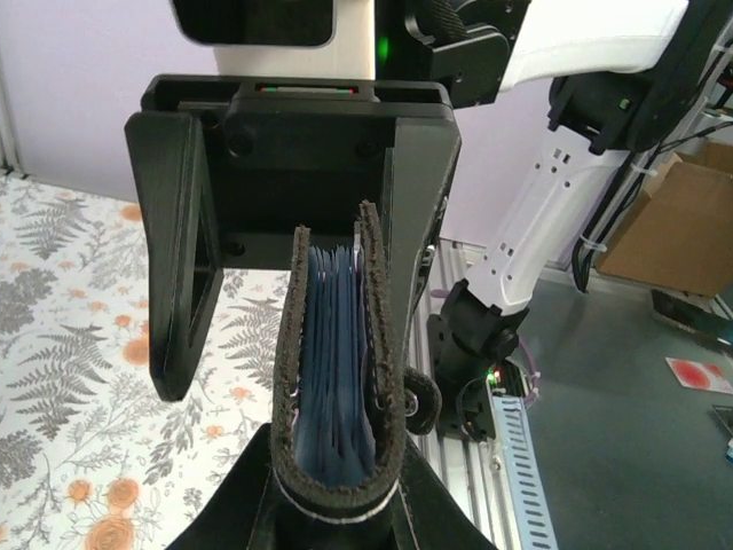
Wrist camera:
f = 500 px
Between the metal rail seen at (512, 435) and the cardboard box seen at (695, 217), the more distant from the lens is the cardboard box.
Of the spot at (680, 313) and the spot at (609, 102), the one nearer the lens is the spot at (609, 102).
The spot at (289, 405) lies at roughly 7 cm from the camera.
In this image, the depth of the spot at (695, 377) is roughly 78 cm.
